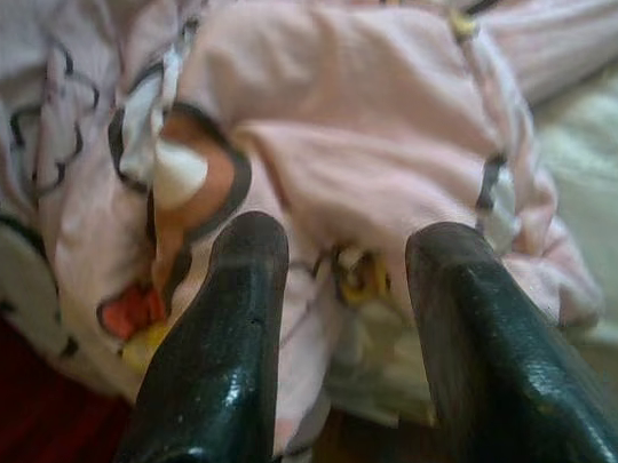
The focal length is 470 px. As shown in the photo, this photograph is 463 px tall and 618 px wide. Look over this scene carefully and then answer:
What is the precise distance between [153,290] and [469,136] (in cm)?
22.4

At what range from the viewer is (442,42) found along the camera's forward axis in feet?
0.930

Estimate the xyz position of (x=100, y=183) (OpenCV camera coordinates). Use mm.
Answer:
(-144, -33, 318)

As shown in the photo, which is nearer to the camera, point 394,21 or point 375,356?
point 394,21

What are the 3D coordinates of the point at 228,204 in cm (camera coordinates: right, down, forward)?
(-4.5, -1.5, 26.0)

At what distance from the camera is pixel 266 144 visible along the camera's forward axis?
270 mm

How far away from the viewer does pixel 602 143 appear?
33.9 centimetres

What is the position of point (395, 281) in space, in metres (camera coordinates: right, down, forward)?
(0.050, 0.029, 0.269)

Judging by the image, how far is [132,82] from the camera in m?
0.340

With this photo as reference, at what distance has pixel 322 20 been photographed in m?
0.272

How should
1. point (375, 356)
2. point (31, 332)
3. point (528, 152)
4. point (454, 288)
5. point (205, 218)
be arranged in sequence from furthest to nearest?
1. point (31, 332)
2. point (375, 356)
3. point (528, 152)
4. point (205, 218)
5. point (454, 288)

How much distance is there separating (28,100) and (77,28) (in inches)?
2.50

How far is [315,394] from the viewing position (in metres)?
0.270

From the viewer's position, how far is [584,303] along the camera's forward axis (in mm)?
286

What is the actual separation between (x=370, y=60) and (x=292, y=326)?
0.534 feet

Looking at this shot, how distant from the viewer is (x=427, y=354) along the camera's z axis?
0.092 metres

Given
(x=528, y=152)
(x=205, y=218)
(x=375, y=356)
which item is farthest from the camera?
(x=375, y=356)

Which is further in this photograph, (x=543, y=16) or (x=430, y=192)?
(x=543, y=16)

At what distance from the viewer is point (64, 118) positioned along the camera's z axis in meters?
0.327

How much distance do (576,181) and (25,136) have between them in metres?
0.396

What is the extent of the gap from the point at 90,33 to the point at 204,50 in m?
0.132

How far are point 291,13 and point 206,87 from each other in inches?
2.71
